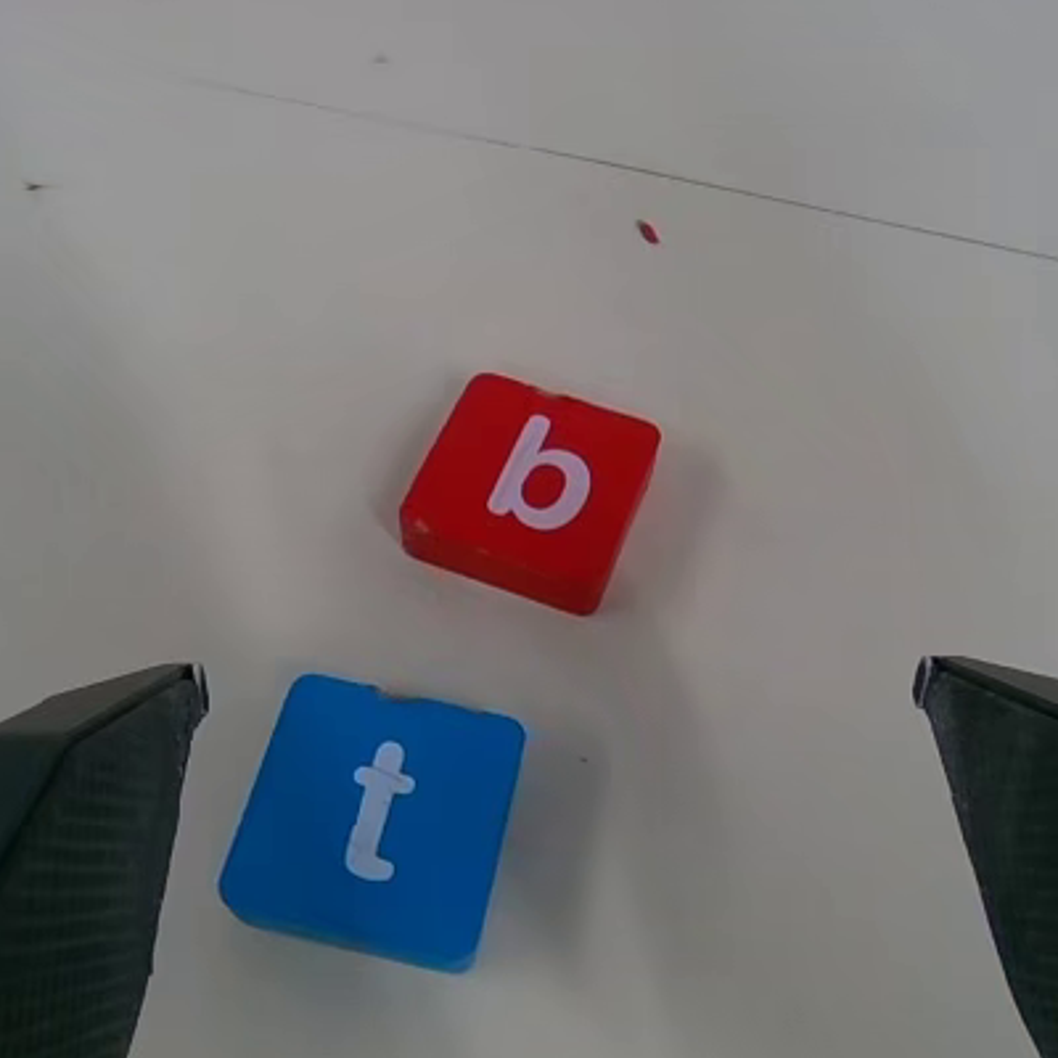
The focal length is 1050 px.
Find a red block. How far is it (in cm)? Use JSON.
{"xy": [525, 493], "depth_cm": 15.8}
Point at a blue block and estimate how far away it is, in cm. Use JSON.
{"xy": [379, 805], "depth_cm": 13.2}
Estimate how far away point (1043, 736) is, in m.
0.081
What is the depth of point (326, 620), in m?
0.164
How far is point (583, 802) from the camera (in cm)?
14.9
